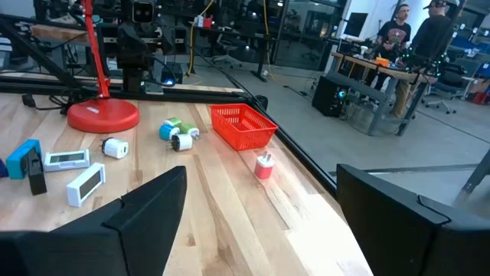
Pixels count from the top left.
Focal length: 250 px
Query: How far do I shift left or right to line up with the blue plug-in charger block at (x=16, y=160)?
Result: left 13.3 inches
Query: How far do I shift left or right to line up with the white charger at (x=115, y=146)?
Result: left 9.5 inches
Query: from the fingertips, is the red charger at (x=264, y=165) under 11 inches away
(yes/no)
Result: no
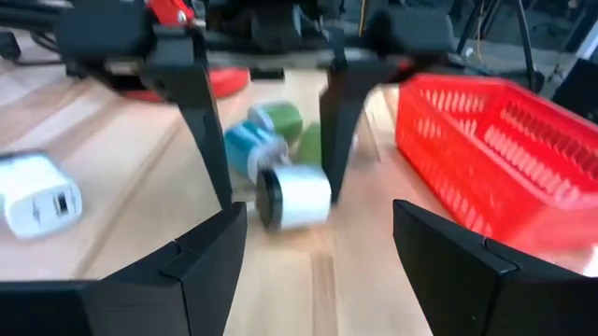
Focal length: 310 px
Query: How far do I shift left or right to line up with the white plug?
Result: left 5.1 inches
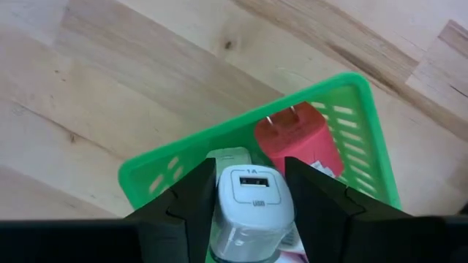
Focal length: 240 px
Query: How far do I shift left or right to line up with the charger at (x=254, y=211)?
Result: left 0.1 inches
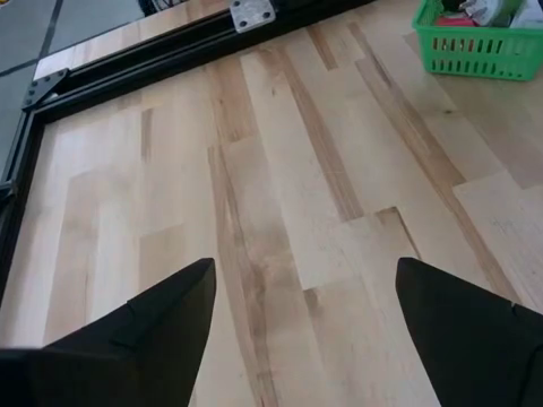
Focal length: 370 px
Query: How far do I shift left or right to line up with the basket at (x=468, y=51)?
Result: right 6.1 inches
